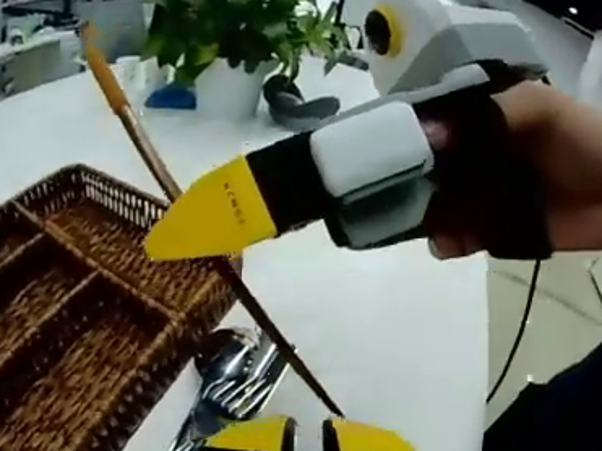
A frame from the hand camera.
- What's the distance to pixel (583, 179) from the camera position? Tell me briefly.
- Looks like 105 mm.
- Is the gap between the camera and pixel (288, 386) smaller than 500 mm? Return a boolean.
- True
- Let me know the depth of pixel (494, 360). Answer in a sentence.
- I'd estimate 1181 mm.
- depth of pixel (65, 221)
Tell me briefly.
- Somewhere near 321 mm.
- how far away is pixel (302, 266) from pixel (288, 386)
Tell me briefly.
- Somewhere around 140 mm.
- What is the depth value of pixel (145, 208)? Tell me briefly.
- About 323 mm from the camera.
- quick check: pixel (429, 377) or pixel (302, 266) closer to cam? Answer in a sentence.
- It's pixel (429, 377).
